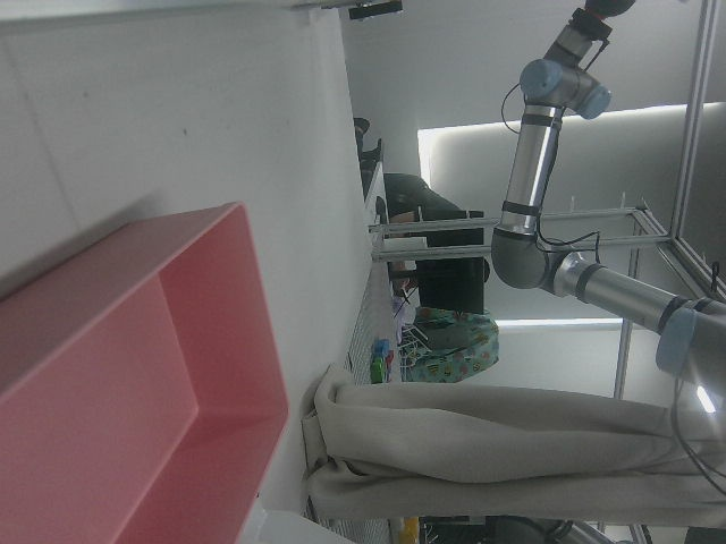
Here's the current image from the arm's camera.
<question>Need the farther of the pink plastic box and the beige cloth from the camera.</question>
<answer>Seen from the camera, of the pink plastic box and the beige cloth the further one is the beige cloth.</answer>
